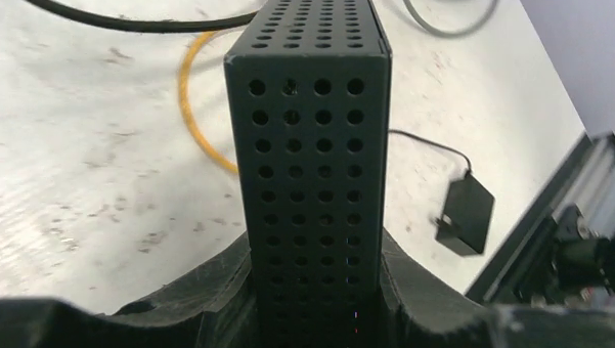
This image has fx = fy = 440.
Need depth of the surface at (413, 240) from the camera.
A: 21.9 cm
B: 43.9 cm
B
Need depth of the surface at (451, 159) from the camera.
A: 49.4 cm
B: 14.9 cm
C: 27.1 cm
A
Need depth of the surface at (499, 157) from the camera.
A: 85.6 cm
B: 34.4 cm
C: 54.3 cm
C
